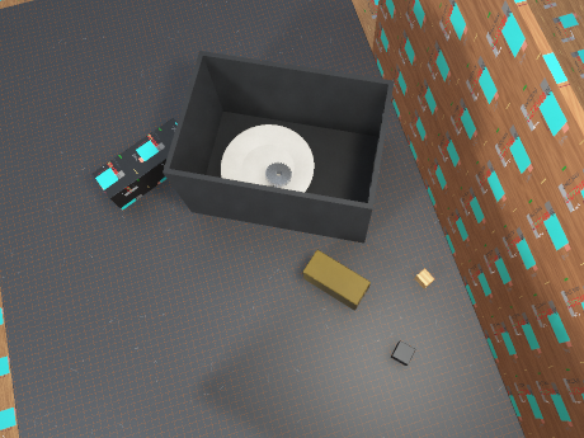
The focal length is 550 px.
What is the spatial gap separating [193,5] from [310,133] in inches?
18.14

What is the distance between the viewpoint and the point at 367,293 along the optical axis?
1.125 meters

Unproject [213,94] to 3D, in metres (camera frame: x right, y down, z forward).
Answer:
(-0.166, -0.266, 1.182)

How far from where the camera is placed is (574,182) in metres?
0.962

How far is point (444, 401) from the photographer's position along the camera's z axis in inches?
41.38

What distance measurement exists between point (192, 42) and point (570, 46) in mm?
1717

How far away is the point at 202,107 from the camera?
1.122 meters

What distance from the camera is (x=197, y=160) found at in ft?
3.775

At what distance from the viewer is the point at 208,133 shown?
1.196 m

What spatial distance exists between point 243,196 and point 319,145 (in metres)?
0.283

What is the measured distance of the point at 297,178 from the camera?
1202mm

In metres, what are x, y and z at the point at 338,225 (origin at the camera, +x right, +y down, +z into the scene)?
(0.091, 0.012, 1.078)

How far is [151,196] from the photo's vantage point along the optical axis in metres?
1.223

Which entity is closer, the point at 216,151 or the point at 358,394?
the point at 358,394

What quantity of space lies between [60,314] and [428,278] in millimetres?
756
